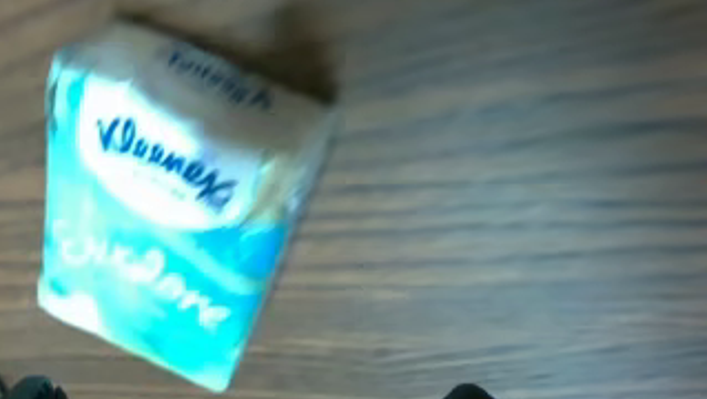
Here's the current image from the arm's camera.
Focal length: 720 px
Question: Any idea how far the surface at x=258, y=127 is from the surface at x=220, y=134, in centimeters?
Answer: About 0.8 cm, straight-line.

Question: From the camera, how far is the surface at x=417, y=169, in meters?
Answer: Roughly 0.155 m.

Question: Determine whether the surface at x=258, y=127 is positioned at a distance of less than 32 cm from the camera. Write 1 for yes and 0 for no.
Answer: 1

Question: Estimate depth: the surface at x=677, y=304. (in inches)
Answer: About 6.4 in from the camera.

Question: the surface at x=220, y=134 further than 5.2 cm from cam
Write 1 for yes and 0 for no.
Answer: 1

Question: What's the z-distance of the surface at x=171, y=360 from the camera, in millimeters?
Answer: Maybe 164 mm.

